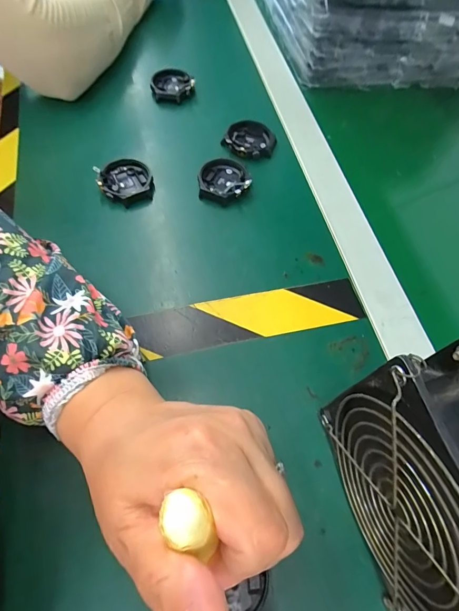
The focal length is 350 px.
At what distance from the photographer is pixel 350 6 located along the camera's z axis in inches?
15.39

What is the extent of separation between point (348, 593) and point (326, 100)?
0.53 metres

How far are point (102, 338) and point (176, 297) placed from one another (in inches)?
4.06

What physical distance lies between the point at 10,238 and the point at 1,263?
0.02 metres

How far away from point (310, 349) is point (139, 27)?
52.0 cm

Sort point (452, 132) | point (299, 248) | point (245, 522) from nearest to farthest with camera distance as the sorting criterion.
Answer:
point (245, 522)
point (299, 248)
point (452, 132)

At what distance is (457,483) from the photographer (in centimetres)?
12.4

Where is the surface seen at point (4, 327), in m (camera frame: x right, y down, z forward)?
(-0.123, 0.012, 0.190)

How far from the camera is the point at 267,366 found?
0.26 metres

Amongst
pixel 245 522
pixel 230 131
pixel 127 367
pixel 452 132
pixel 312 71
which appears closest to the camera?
pixel 245 522

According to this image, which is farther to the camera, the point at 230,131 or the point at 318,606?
the point at 230,131

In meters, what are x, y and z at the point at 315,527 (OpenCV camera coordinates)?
(0.053, 0.138, 0.215)

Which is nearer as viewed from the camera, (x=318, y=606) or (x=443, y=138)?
(x=318, y=606)

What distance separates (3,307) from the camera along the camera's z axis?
0.637ft

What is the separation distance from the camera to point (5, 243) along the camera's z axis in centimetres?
21.2

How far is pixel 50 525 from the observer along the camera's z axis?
20.8 cm

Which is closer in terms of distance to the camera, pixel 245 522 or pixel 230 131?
pixel 245 522

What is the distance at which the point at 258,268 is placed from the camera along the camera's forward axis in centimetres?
30.3

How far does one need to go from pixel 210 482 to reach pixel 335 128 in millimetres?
528

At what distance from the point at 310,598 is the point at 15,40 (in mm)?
554

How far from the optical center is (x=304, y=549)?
0.701ft

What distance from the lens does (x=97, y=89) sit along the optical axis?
1.366 ft

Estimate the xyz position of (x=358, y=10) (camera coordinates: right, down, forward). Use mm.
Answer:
(149, -340, 399)
